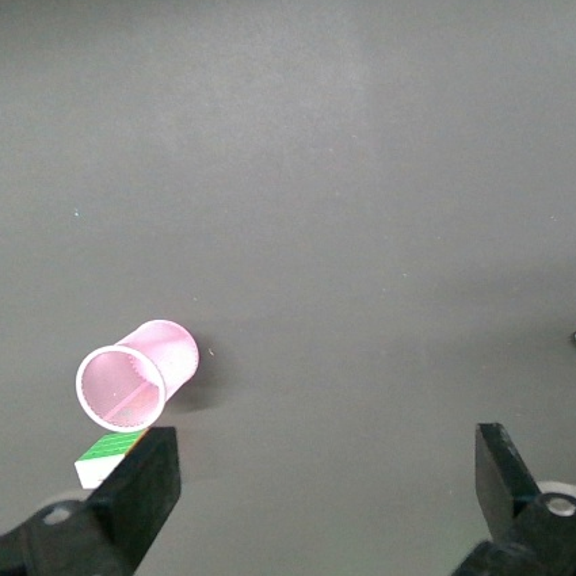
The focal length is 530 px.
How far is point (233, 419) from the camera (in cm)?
60.2
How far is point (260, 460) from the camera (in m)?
0.61
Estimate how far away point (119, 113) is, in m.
0.54
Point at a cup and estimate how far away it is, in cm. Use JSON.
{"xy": [128, 378], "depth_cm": 54.8}
